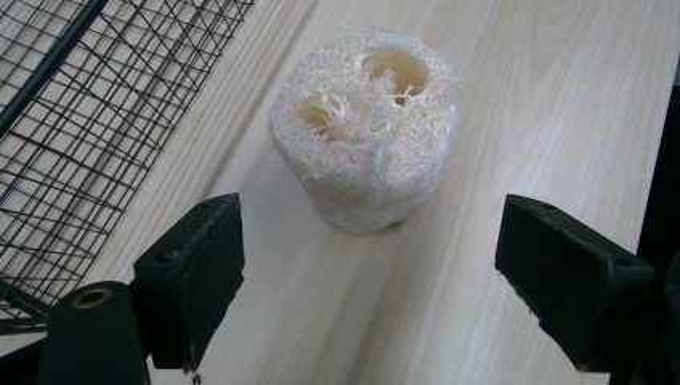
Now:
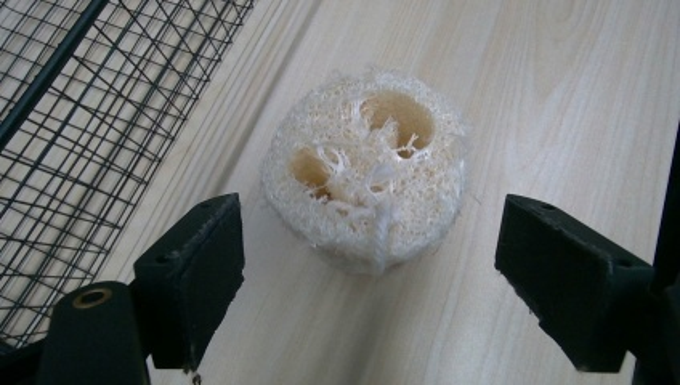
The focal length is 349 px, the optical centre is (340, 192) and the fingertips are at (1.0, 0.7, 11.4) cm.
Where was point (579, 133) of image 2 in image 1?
[573, 109]
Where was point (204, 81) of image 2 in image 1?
[206, 71]
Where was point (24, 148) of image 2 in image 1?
[33, 132]
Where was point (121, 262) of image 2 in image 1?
[120, 245]
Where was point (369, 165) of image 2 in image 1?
[368, 109]
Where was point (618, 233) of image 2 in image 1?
[608, 202]
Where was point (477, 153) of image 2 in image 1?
[474, 125]
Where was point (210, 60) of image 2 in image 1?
[211, 54]
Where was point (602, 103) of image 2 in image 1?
[595, 80]
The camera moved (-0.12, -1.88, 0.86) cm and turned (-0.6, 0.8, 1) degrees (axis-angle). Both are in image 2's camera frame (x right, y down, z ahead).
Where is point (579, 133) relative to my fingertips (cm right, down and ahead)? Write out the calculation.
Match in image 1: (573, 109)
Lens distortion: small
With the camera's turn undone = (573, 109) rotated by (0.6, -0.8, -1) degrees = (565, 102)
Parallax in y = 102 - 133 = -31 px
Pixels from centre = 102 - 192 = -90 px
Depth = (focal length × move down - pixels from centre × move ahead) / parallax = (349 × (-1.88) - (-90) × 0.86) / (-31) = (-656.12 - (-77.4)) / (-31) = -578.72 / (-31) = 18.7 cm
Right of the camera ≈ 13.0 cm
Down from the camera ≈ -3.2 cm
From the fingertips = (right, down, depth) - fingertips = (13.0, -3.2, 18.7) - (1.0, 0.7, 11.4) = (12.0, -3.9, 7.3) cm
Between the fingers? no
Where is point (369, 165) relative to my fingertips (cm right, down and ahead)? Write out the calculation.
Match in image 1: (368, 109)
Lens distortion: small
With the camera's turn undone = (368, 109) rotated by (0.6, -0.8, -1) degrees = (362, 105)
Parallax in y = 105 - 165 = -60 px
Pixels from centre = 105 - 192 = -87 px
Depth = (focal length × move down - pixels from centre × move ahead) / parallax = (349 × (-1.88) - (-87) × 0.86) / (-60) = (-656.12 - (-74.82)) / (-60) = -581.3 / (-60) = 9.7 cm
Right of the camera = (x - centre x) × depth / focal length = (369 - 340) × 9.7 / 349 = 0.8 cm
Down from the camera = (y - centre y) × depth / focal length = (165 - 192) × 9.7 / 349 = -0.8 cm
From the fingertips = (right, down, depth) - fingertips = (0.8, -0.8, 9.7) - (1.0, 0.7, 11.4) = (-0.2, -1.5, -1.7) cm
Between the fingers? no
